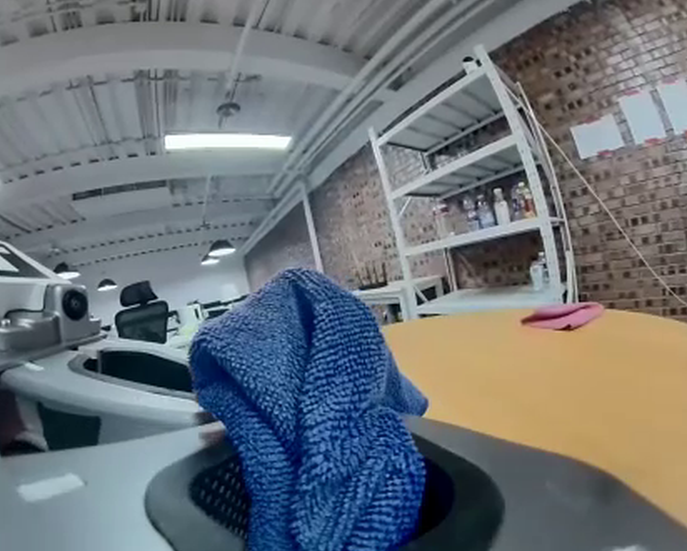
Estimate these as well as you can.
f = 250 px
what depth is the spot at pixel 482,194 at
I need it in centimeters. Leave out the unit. 183.8
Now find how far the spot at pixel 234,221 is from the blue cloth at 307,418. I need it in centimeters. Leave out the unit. 539.9
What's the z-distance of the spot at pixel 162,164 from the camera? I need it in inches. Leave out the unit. 102.9
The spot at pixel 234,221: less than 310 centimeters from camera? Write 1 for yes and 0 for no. 0
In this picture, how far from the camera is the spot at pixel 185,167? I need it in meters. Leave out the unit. 2.786
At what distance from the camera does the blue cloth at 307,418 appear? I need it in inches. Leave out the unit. 2.5
